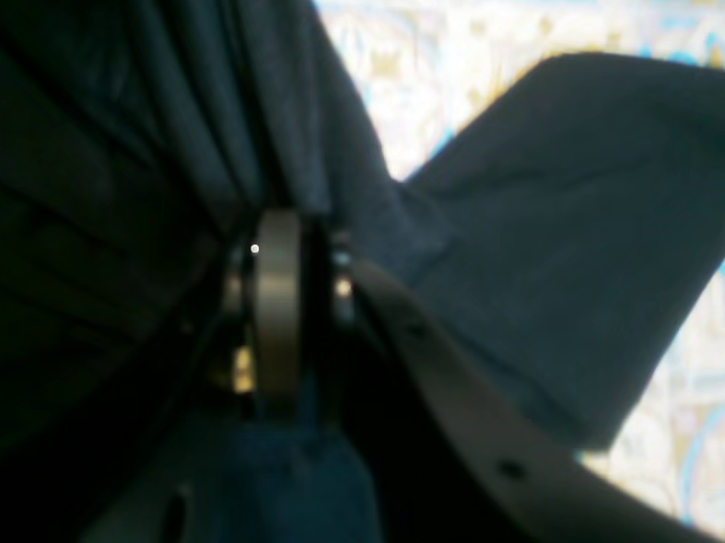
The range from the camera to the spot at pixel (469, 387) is 2.8 inches.
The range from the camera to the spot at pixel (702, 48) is 10.0 inches.
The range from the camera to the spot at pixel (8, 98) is 5.7 inches.
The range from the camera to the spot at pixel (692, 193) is 9.6 inches.
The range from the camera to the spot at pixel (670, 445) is 8.8 inches.
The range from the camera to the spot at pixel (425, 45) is 8.4 inches.
